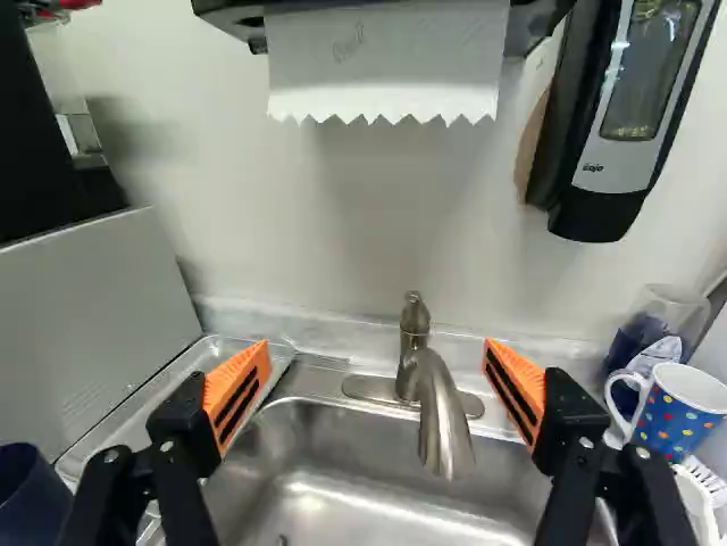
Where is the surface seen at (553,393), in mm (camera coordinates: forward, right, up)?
(121, 80, -48)

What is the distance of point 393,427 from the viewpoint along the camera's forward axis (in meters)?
0.48

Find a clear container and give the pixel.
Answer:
(669, 313)

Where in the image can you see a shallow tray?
[148, 408]

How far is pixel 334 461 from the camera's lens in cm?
53.6

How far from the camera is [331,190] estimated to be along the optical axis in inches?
18.44

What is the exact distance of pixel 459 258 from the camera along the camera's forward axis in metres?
0.47

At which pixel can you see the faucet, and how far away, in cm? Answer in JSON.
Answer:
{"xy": [441, 415], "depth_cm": 25.3}

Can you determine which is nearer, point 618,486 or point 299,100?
point 618,486

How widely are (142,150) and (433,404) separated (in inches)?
26.41

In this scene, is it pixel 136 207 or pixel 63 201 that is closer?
pixel 63 201

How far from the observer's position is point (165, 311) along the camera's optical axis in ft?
1.72

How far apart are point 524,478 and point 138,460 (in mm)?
528

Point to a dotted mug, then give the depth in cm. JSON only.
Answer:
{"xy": [679, 411], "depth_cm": 32.7}

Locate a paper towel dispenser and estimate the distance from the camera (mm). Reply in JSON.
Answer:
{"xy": [525, 27], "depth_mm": 236}

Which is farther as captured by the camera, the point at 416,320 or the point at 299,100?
the point at 416,320

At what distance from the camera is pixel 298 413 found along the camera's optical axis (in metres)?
0.51

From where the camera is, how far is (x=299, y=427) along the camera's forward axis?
521 millimetres

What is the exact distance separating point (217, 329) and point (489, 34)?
70.8 cm

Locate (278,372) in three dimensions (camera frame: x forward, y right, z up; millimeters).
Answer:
(553, -195, -176)

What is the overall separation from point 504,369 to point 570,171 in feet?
0.91

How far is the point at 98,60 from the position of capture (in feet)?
1.46
